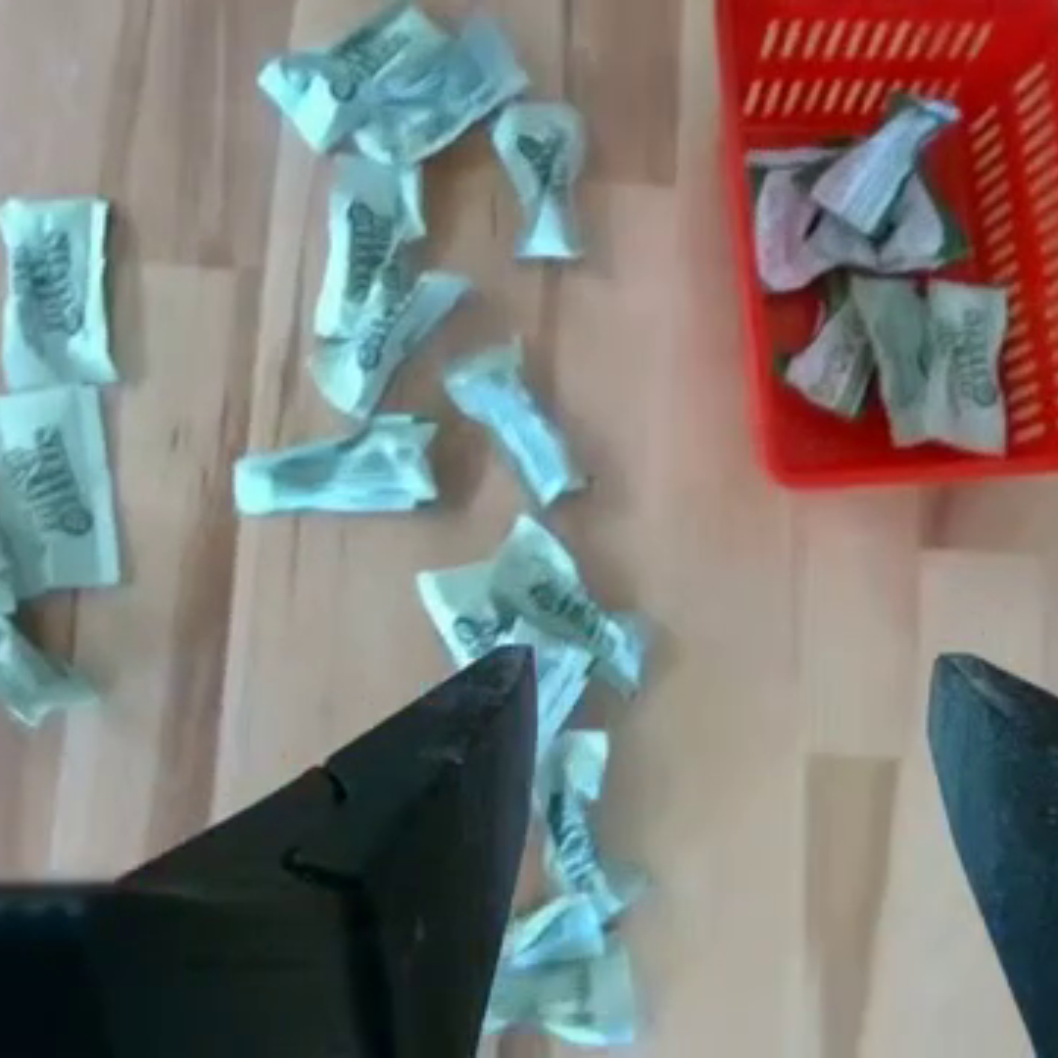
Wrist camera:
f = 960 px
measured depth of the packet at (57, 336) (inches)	11
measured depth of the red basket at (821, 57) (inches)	12
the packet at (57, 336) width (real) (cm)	3
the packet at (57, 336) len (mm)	59
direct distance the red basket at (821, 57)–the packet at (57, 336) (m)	0.25
